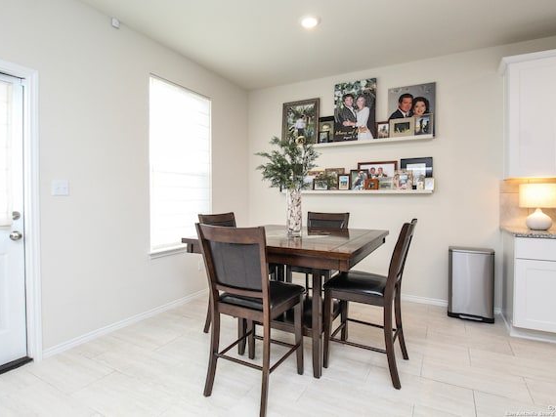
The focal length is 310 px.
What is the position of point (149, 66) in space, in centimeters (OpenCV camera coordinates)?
(-127, -139, 308)

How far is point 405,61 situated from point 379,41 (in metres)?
0.61

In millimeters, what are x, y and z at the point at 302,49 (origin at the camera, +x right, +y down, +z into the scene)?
(257, -1673, 3295)

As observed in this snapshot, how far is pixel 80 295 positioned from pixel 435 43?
4004 mm

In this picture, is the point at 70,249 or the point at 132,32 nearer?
the point at 70,249

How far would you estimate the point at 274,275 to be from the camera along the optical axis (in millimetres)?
2992

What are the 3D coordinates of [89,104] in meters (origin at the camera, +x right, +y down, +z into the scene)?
(-1.55, -0.86, 2.58)

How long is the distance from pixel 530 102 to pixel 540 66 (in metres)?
0.30

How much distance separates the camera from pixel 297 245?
195 centimetres

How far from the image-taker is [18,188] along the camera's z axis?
2195mm

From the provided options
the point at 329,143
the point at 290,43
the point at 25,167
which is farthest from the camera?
the point at 329,143

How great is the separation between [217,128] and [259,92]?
0.99 meters

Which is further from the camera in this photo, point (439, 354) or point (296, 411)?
point (439, 354)

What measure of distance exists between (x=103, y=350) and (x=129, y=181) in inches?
56.8

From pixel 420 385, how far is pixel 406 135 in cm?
257

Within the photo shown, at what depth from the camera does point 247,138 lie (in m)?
4.63

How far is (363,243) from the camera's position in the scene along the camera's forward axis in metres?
2.03

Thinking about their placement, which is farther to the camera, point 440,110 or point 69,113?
point 440,110

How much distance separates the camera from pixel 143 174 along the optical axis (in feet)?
10.0

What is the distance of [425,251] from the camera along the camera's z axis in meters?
3.58

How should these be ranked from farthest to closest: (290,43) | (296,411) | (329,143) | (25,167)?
(329,143), (290,43), (25,167), (296,411)

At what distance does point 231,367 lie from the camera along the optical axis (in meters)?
2.17

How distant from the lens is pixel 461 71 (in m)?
3.35
